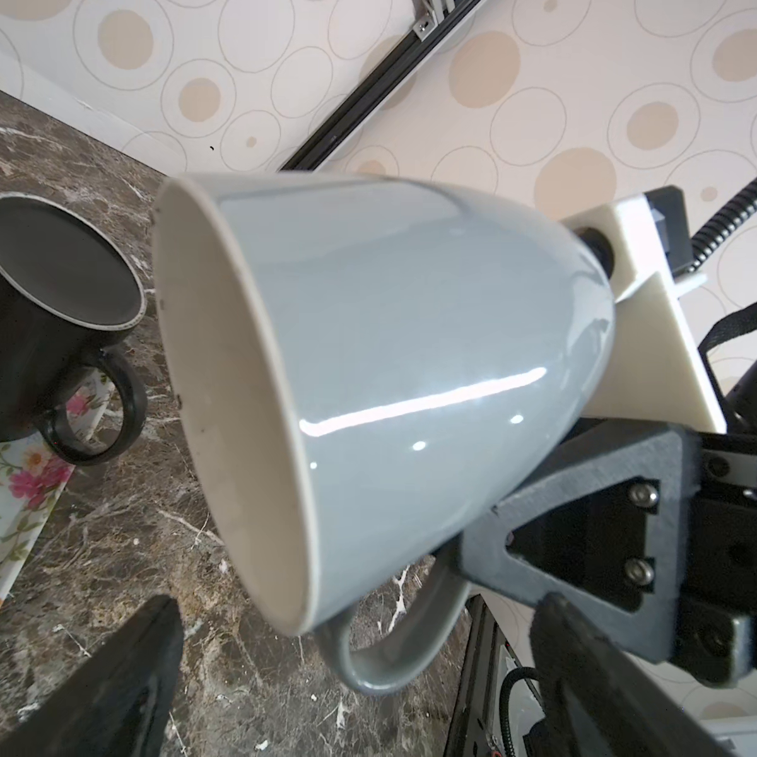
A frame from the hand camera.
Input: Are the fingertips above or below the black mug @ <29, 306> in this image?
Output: below
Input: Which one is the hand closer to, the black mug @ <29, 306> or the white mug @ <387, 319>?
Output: the white mug
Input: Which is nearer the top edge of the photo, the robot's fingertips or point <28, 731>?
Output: the robot's fingertips
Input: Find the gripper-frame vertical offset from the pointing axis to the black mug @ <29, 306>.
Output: up: 3.2 cm
